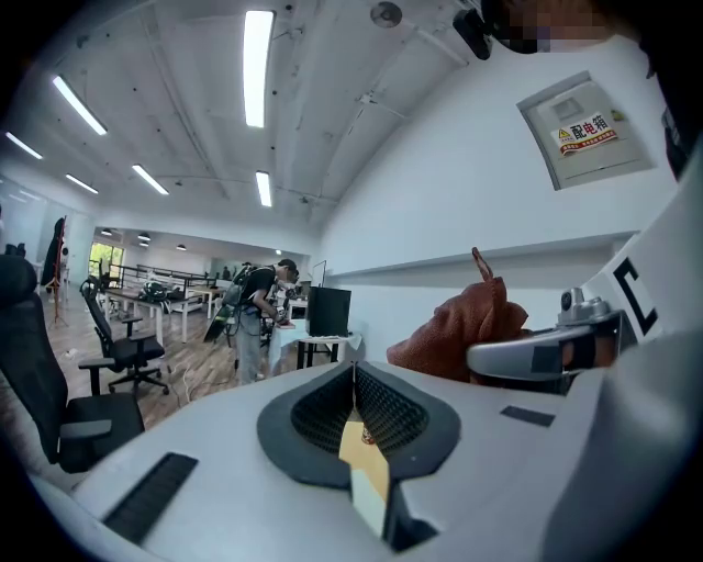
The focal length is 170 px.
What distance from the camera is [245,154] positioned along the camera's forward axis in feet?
7.457

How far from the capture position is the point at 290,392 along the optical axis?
0.214ft

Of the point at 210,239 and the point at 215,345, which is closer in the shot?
the point at 215,345

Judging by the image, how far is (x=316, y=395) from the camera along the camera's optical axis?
70 millimetres

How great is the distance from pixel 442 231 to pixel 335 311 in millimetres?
1179

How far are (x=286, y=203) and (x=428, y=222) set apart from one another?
3888 mm

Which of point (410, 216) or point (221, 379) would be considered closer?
point (410, 216)

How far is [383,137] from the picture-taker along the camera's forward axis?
1759mm

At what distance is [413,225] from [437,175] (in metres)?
0.417

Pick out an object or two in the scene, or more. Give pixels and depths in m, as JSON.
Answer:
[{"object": "cloth", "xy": [462, 326], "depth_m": 0.120}]

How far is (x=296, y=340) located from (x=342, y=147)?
2568mm

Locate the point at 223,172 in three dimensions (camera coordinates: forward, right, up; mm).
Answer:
(2677, -2782, 2325)

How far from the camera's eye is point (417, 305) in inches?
48.02

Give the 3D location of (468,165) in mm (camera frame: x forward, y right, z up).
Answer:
(764, 704, 699)

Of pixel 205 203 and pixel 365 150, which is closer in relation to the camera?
pixel 365 150

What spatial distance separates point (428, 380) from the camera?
0.076 meters

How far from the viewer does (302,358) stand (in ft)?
5.595

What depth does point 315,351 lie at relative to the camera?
113.72 inches
